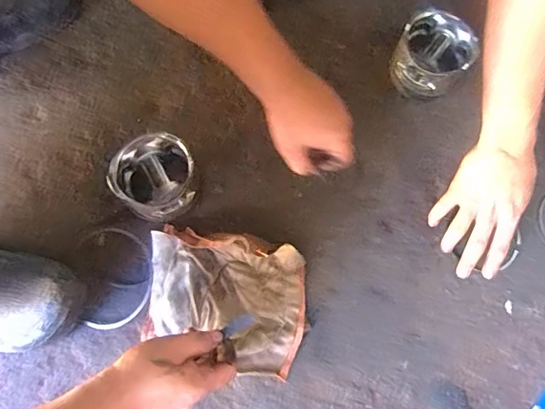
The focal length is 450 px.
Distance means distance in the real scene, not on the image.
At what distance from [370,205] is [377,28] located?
26.5 cm

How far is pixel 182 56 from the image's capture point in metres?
0.649

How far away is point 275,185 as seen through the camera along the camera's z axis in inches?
23.79

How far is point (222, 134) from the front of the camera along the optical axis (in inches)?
24.45

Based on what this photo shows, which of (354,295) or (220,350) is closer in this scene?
(220,350)

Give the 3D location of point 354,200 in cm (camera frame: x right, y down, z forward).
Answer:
(11.0, -0.5, 59.6)

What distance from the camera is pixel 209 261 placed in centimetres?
57.0

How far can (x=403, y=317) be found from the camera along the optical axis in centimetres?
56.4

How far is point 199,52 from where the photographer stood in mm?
650

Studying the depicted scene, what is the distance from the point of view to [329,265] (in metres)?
0.580

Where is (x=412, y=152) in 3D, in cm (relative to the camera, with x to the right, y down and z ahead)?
(19.2, -7.0, 60.7)

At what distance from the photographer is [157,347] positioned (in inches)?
17.33

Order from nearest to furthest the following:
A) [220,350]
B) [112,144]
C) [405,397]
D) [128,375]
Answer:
[128,375], [220,350], [405,397], [112,144]

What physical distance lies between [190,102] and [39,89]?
0.682ft

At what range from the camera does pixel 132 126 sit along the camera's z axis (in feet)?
2.058

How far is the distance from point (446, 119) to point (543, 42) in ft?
0.732

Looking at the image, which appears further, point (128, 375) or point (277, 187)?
point (277, 187)

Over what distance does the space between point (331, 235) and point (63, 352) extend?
360 mm

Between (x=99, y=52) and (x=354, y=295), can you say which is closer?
(x=354, y=295)

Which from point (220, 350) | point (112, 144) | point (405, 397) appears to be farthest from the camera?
point (112, 144)

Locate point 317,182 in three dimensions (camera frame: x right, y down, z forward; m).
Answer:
(0.061, -0.029, 0.601)

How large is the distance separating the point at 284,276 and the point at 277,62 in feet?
0.859

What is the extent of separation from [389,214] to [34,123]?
49.5 centimetres
